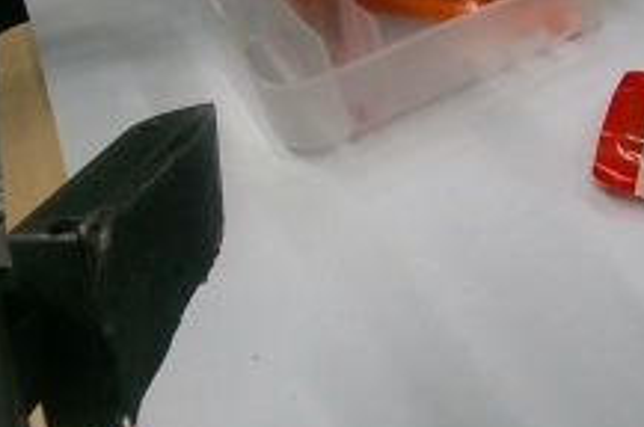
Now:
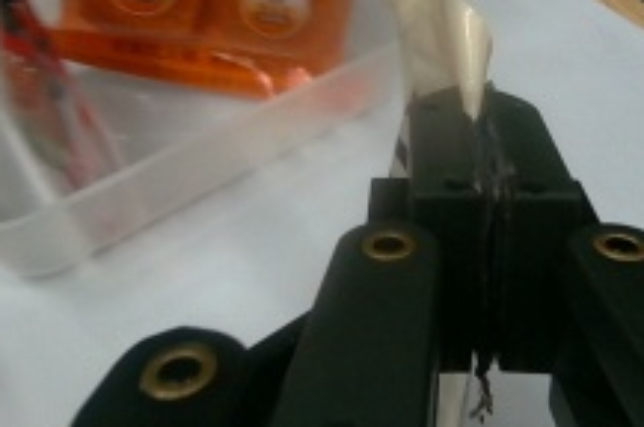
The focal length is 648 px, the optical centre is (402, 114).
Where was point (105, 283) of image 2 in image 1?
[361, 159]
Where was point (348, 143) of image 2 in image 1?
[566, 60]
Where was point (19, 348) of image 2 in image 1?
[297, 202]
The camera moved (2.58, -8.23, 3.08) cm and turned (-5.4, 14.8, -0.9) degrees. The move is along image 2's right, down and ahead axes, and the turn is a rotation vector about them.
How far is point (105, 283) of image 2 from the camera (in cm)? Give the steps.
In image 1: (361, 159)
Lens distortion: small
Without the rotation = (361, 159) rotated by (5.4, -14.8, 0.9) degrees = (186, 96)
Shift in y = 96 - 283 = -187 px
Pixels from centre = 96 - 114 = -18 px
Depth = (focal length × move down - pixels from centre × move ahead) / shift = (648 × (-8.23) - (-18) × 3.08) / (-187) = (-5333.04 - (-55.44)) / (-187) = -5277.6 / (-187) = 28.2 cm
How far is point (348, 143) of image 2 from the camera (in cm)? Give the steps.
In image 1: (566, 60)
Lens distortion: small
Without the rotation = (566, 60) rotated by (5.4, -14.8, 0.9) degrees = (397, 1)
Shift in y = 1 - 143 = -142 px
Pixels from centre = 1 - 114 = -113 px
Depth = (focal length × move down - pixels from centre × move ahead) / shift = (648 × (-8.23) - (-113) × 3.08) / (-142) = (-5333.04 - (-348.04)) / (-142) = -4985 / (-142) = 35.1 cm
